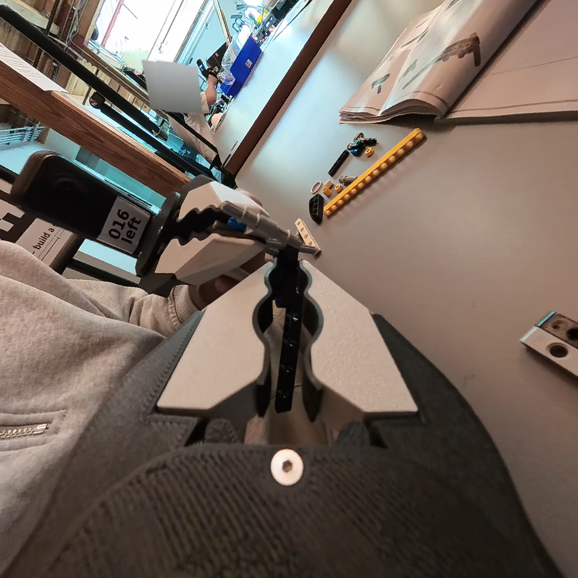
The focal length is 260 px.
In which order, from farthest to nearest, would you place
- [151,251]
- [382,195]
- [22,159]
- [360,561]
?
[22,159], [382,195], [151,251], [360,561]

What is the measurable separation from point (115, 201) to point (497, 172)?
262 mm

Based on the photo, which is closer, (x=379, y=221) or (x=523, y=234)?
(x=523, y=234)

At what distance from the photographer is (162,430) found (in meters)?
0.060

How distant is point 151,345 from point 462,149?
0.324m

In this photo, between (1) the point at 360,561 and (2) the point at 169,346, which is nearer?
(1) the point at 360,561

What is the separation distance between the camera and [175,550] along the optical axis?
1.62 inches

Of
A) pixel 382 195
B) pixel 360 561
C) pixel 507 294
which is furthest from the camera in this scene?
pixel 382 195

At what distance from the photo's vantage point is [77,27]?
3.966 metres

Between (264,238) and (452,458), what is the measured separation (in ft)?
0.320

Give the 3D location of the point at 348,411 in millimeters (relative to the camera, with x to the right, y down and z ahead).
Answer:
(15, 31, 67)

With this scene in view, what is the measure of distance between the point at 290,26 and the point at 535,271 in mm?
1401

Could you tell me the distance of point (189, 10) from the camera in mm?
4397

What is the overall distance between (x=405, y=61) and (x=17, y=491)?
45.2 cm

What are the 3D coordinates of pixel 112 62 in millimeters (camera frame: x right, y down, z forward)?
(-3080, -3967, 4520)

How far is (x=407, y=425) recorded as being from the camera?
0.201 feet

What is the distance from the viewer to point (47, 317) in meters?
0.237

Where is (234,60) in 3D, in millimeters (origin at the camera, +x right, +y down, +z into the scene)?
(-325, -1366, 1547)

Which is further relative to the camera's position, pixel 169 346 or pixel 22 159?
pixel 22 159

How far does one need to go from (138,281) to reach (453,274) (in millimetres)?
2408

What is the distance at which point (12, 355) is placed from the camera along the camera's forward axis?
0.649ft

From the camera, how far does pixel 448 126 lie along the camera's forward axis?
7.65 inches

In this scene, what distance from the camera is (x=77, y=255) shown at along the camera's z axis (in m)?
3.039
